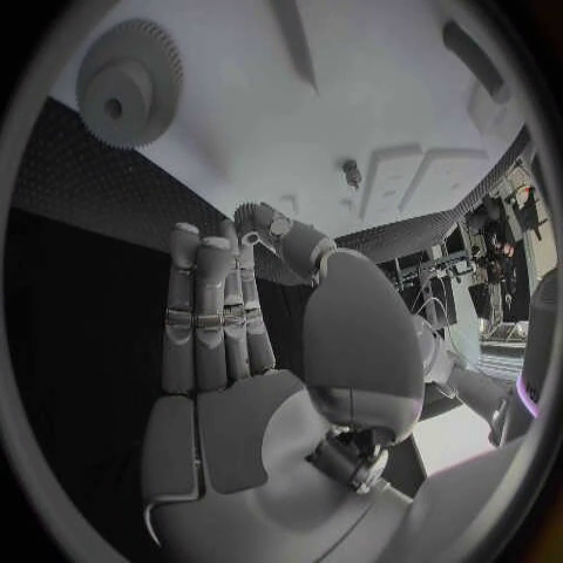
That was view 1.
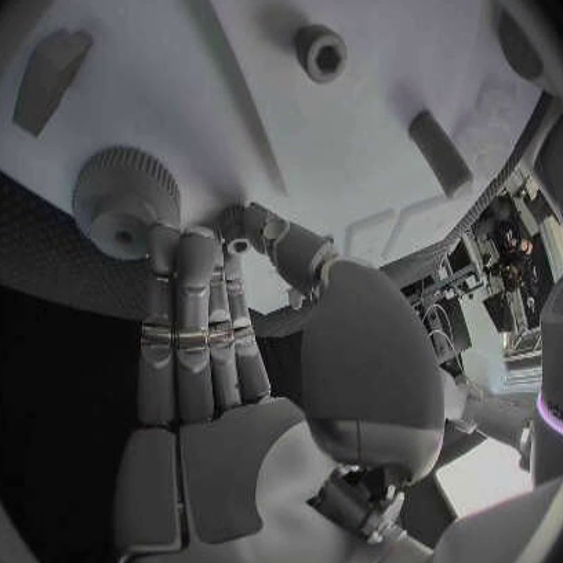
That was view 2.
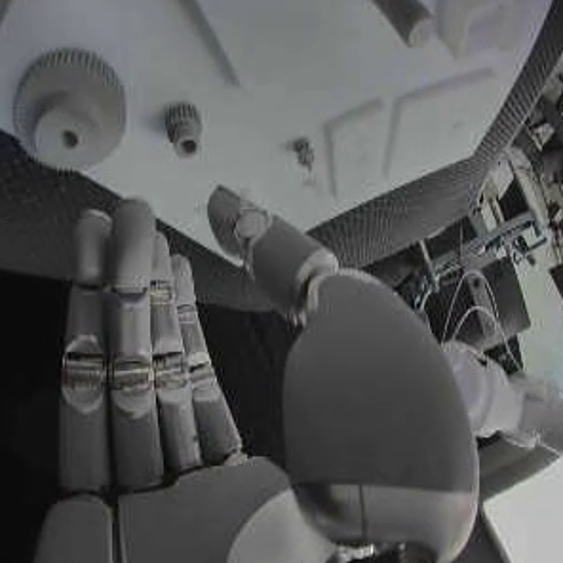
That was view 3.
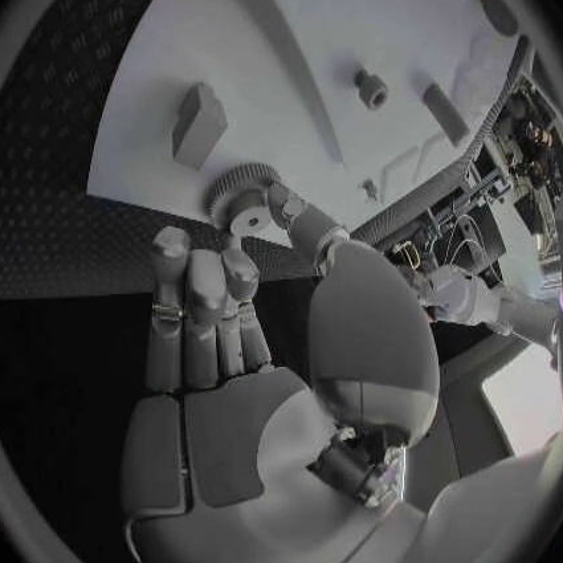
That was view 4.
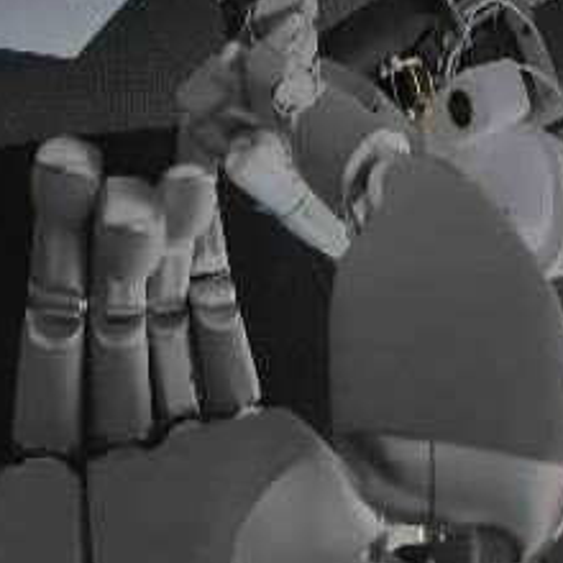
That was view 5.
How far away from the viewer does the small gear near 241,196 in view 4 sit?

Roughly 11.2 cm.

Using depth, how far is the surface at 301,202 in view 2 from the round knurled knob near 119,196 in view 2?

Roughly 11.0 cm.

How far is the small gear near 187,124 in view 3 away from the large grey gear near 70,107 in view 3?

Roughly 6.5 cm.

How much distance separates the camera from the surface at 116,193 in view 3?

Roughly 16.6 cm.

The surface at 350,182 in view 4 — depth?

Roughly 17.9 cm.

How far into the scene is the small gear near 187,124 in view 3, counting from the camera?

Roughly 13.2 cm.

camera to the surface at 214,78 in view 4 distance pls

Roughly 5.4 cm.

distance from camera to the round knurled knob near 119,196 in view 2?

Roughly 5.9 cm.

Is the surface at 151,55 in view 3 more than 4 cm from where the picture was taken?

Yep.

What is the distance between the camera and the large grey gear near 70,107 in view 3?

Roughly 8.1 cm.

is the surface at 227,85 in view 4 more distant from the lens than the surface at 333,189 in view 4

Nope.

